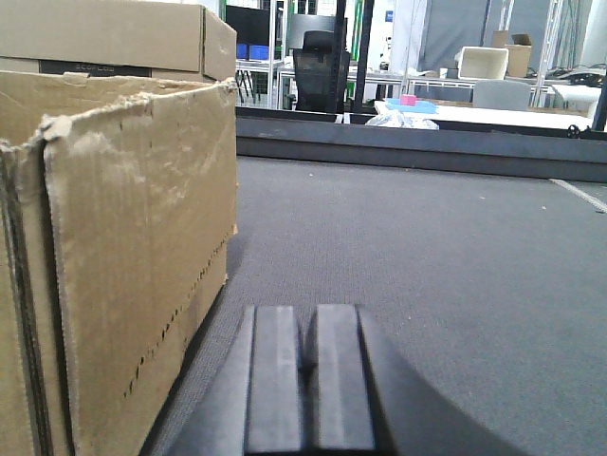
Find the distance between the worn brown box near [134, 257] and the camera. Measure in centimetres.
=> 22.6
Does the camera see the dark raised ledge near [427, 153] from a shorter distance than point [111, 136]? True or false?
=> False.
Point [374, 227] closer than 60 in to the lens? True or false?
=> True.
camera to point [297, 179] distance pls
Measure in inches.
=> 34.5
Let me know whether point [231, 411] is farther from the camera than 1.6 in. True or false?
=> True.
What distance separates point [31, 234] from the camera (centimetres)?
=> 15.7
